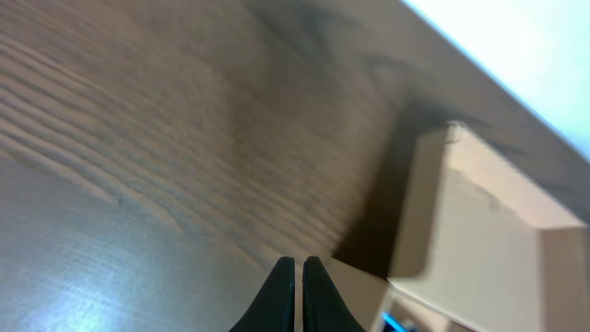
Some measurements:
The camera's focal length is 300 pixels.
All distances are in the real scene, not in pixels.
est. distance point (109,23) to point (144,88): 6 cm.
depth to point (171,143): 26 cm.
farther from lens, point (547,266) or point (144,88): Point (547,266).
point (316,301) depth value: 7 cm.
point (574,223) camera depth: 31 cm.
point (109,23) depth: 25 cm.
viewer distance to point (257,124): 29 cm.
